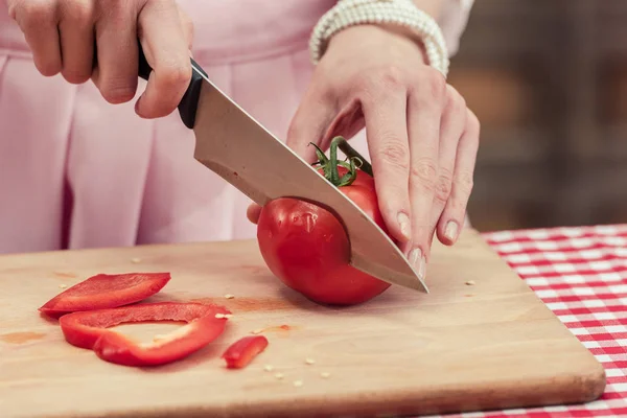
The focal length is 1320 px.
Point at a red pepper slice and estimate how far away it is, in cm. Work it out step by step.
Location: (142, 312)
Endpoints: (65, 335), (224, 327)
Span in pixels = sqrt((224 - 65)**2 + (335 - 327)**2) = 159 px
True span ~ 9.0 cm
Depth = focal length * true span / span in pixels = 1320 * 9.0 / 159 = 74.7 cm
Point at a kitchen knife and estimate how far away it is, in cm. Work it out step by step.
Location: (279, 173)
Endpoints: (139, 63), (427, 291)
Span in pixels = sqrt((427 - 139)**2 + (291 - 63)**2) = 367 px
True span ~ 21.8 cm
Depth = focal length * true span / span in pixels = 1320 * 21.8 / 367 = 78.4 cm
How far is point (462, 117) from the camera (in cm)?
86.3
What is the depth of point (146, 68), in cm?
78.6
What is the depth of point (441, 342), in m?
0.747
